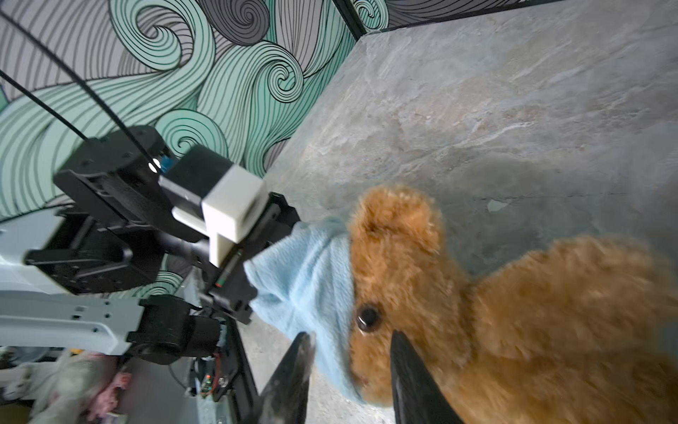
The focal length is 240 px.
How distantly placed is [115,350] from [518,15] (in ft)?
2.49

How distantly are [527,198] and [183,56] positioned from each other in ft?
2.29

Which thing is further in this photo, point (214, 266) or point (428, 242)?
point (214, 266)

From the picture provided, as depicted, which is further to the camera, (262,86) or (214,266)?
(262,86)

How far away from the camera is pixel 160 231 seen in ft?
0.75

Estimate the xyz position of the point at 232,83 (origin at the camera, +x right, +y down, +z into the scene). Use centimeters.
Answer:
(-29.5, -29.7, 60.4)

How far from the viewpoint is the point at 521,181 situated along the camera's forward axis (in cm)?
27.6

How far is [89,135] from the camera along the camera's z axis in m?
0.49

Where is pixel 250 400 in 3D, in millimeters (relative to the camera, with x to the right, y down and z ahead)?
(-151, 277, 366)

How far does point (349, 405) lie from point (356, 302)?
0.681ft

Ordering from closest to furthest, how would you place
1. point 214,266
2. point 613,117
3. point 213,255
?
1. point 213,255
2. point 214,266
3. point 613,117

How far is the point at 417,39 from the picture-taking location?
521mm

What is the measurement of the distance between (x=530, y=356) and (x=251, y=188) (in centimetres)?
16.9

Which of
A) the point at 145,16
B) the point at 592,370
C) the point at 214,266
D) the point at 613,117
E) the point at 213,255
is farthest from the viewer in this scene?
the point at 145,16

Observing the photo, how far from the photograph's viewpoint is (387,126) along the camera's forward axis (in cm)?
45.5

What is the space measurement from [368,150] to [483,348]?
371 mm

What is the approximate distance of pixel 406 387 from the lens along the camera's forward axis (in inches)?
2.66

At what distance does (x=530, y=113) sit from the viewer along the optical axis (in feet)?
0.99

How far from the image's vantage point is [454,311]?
0.14m

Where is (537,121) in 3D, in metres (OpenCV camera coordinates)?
(0.232, -0.100, 0.294)

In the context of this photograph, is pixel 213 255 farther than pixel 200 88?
No

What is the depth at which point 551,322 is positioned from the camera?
0.12 metres

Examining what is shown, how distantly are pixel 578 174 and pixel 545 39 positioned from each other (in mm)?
216
